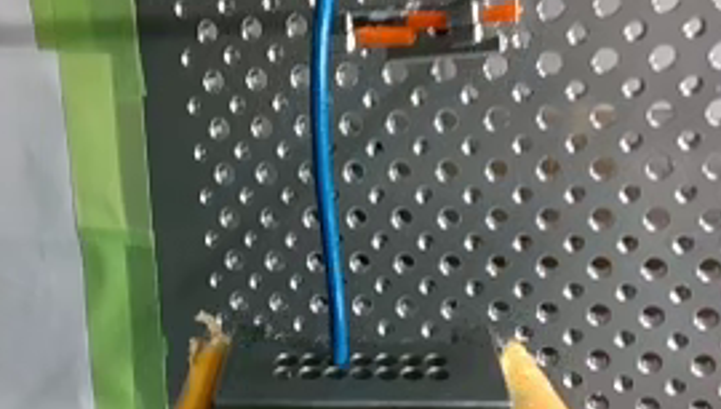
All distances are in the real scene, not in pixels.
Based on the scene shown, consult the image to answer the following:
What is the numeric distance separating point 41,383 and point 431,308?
21.9 cm

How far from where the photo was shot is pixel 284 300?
0.366 metres

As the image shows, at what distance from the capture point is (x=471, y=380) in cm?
11.2

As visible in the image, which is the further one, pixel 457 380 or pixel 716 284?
pixel 716 284

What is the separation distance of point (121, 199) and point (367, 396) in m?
0.291

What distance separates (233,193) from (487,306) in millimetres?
122

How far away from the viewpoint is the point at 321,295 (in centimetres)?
36.0

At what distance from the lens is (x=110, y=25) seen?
35.5 cm

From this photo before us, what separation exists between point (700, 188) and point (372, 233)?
0.428 feet

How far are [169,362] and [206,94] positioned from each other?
0.134 meters

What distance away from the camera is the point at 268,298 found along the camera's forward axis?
368mm

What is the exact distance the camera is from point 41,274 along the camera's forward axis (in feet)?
1.319

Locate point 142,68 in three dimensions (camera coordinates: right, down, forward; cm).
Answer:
(-9.5, -5.9, 35.7)

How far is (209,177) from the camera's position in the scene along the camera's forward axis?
0.361m

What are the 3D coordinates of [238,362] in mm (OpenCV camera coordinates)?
(-18, 23, 118)

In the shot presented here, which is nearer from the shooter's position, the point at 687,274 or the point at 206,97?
the point at 687,274

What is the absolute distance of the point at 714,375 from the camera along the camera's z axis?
32.3cm

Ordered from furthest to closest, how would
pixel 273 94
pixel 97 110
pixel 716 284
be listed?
pixel 97 110 → pixel 273 94 → pixel 716 284

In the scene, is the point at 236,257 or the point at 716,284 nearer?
the point at 716,284

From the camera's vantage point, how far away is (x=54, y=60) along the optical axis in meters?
0.368

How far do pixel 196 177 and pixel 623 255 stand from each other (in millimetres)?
186

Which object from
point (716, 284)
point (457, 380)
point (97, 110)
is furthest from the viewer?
point (97, 110)

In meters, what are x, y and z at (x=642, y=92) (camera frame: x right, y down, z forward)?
(0.105, -0.042, 0.307)
